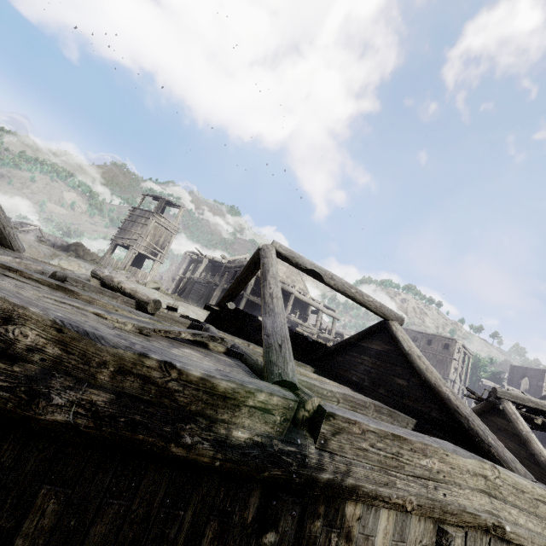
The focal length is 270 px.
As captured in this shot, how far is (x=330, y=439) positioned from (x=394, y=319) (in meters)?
6.73

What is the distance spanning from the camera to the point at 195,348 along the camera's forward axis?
441cm

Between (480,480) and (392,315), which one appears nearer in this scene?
(480,480)

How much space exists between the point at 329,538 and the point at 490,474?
2.61 metres

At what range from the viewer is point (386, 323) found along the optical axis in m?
8.89

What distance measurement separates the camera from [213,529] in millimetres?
2539

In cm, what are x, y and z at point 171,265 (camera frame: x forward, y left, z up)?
(6462, 2393, 172)

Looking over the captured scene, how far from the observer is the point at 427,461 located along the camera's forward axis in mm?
3441

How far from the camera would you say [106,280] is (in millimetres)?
9852

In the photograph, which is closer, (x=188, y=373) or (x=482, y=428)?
(x=188, y=373)

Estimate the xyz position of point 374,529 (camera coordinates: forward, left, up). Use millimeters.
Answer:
(3078, -1140, -2891)

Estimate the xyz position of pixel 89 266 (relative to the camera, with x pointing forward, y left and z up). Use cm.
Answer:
(1825, 1229, 43)

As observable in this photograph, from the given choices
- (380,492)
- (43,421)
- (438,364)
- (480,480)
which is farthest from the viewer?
(438,364)

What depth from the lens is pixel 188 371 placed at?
8.58ft

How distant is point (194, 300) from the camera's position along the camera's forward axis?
1203 inches

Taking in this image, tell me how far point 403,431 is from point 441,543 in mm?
1261

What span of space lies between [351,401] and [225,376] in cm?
394

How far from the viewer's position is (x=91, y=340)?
2.40 meters

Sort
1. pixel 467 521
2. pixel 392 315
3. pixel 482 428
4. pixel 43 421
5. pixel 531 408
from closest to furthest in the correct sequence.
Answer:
pixel 43 421
pixel 467 521
pixel 482 428
pixel 392 315
pixel 531 408

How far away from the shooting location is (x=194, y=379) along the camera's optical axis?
2625 mm

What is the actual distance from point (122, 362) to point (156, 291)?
17699 mm

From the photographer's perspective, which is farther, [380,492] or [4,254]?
[4,254]

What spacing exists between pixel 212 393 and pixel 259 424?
1.97 feet
